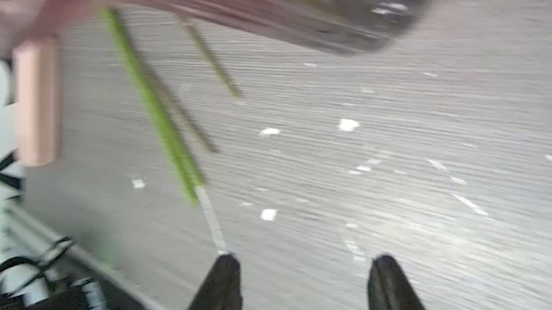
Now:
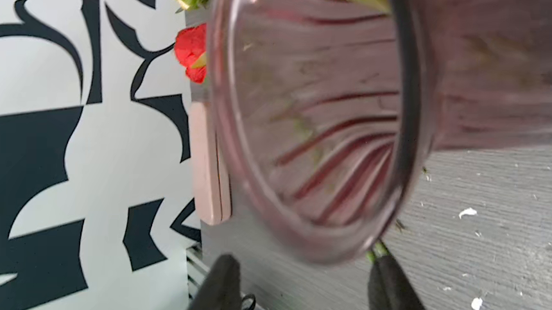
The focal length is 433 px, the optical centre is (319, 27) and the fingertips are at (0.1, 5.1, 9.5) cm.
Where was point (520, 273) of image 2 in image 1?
[302, 181]
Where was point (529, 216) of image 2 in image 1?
[315, 130]
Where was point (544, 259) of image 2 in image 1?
[321, 167]
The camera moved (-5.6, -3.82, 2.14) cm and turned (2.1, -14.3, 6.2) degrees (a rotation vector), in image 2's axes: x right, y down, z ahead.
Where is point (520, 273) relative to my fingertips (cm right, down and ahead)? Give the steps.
Same point in image 1: (302, 181)
Lens distortion: small
Corrected for the turn = (302, 181) rotated by (-2.1, 14.3, -6.2) degrees = (430, 199)
Disparity in x = 430 - 520 = -90 px
Pixels from centre = 430 - 319 = 111 px
Depth = (focal length * move right - pixels from centre * move ahead) / disparity = (433 * (-5.6) - 111 * 2.14) / (-90) = (-2424.8 - 237.54) / (-90) = -2662.34 / (-90) = 29.6 cm
Right of the camera ~ 13.8 cm
Down from the camera ~ 15.7 cm
Offset = (right, down, depth) - fingertips = (13.8, 15.7, 29.6) - (0.1, 5.1, 9.5) = (13.7, 10.6, 20.1) cm
Between the fingers? no
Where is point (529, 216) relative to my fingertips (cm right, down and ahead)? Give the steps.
Same point in image 1: (315, 130)
Lens distortion: small
Corrected for the turn = (315, 130) rotated by (-2.1, 14.3, -6.2) degrees = (438, 144)
Disparity in x = 438 - 529 = -91 px
Pixels from centre = 438 - 319 = 119 px
Depth = (focal length * move right - pixels from centre * move ahead) / disparity = (433 * (-5.6) - 119 * 2.14) / (-91) = (-2424.8 - 254.66) / (-91) = -2679.46 / (-91) = 29.4 cm
Right of the camera ~ 14.4 cm
Down from the camera ~ 12.1 cm
Offset = (right, down, depth) - fingertips = (14.4, 12.1, 29.4) - (0.1, 5.1, 9.5) = (14.3, 7.0, 19.9) cm
Between the fingers? no
